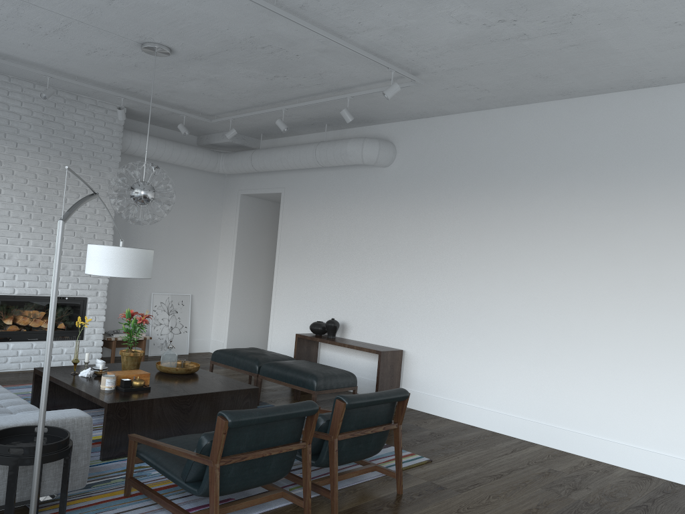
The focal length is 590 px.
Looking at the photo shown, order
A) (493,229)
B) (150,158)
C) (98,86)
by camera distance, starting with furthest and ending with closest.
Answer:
(150,158) > (98,86) > (493,229)

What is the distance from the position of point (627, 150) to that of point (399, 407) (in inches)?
121

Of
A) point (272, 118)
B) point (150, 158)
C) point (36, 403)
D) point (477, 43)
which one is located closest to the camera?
point (477, 43)

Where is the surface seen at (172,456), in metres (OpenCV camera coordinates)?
(-0.97, 1.14, 3.39)

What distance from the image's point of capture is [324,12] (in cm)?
414

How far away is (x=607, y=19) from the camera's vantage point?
12.7ft

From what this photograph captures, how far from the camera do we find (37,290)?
6736 mm

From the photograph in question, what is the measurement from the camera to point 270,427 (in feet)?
10.4

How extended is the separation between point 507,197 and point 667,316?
5.97 feet

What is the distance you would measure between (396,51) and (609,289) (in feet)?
8.97

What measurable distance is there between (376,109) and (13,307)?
4.57 metres

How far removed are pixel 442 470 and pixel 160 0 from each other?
3995 millimetres

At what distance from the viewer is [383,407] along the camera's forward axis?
152 inches

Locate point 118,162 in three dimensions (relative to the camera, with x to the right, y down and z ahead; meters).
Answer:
(-2.77, -1.16, 7.35)

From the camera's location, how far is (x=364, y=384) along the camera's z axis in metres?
6.97

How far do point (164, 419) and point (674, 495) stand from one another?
380 centimetres

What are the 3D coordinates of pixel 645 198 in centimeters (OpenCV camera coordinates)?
(256, -50, 502)

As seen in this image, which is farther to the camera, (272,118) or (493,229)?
(272,118)

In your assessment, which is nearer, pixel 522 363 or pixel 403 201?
pixel 522 363

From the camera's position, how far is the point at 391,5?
13.0 ft

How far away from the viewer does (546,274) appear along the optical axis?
5.57 metres

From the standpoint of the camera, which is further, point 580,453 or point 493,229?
point 493,229

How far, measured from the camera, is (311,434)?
3.35 meters
